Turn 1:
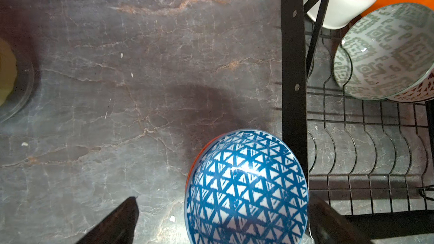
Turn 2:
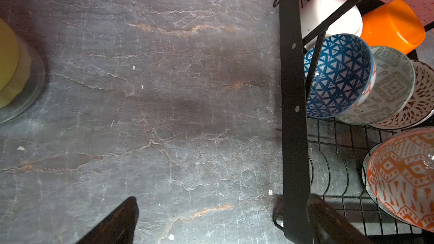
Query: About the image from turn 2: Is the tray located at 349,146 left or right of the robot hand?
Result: right
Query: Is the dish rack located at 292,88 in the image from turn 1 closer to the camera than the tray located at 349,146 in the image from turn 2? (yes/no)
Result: yes
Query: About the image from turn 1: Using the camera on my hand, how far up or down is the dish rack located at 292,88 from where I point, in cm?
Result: up 1.1 cm
